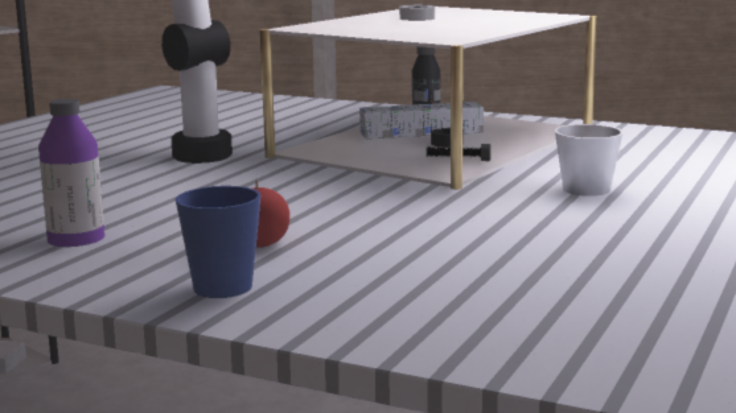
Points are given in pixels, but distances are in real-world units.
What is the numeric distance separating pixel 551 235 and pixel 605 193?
19.0 cm

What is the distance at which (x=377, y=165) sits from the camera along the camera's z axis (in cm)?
144.2

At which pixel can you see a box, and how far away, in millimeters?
(416, 119), 1607 millimeters

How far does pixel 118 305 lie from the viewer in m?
0.976

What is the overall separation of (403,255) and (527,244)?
0.138m

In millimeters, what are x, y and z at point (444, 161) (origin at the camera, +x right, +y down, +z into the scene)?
(108, -63, 1458)

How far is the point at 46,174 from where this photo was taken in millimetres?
1125

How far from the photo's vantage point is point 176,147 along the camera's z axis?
149.5cm

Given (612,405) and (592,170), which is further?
(592,170)

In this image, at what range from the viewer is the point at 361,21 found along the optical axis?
1557 mm

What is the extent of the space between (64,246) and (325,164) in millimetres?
429

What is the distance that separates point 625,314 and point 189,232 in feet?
1.323

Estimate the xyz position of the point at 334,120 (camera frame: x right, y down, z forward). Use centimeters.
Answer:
(-5.6, -14.6, 176.6)

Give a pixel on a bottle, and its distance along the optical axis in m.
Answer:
(426, 77), 1.660 m

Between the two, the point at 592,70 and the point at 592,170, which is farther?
the point at 592,70

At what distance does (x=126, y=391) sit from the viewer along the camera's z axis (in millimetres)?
2657

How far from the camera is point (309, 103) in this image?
1.918 meters

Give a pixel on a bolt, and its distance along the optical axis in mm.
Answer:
[481,152], 1442 mm

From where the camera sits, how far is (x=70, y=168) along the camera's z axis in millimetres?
1119

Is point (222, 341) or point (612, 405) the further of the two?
point (222, 341)
